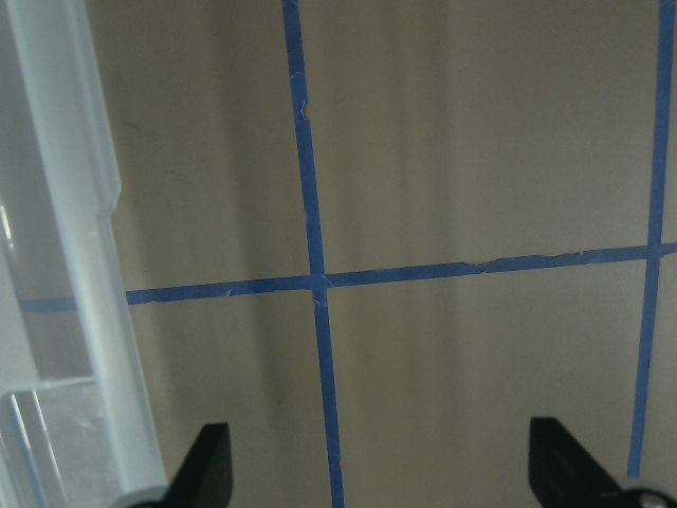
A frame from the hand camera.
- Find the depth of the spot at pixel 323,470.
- 38.3 cm.
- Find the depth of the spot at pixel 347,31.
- 30.1 cm.
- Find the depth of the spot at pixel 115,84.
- 30.2 cm.
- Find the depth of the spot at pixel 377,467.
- 38.4 cm.
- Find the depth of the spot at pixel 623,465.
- 39.5 cm.
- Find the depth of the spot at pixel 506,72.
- 31.1 cm.
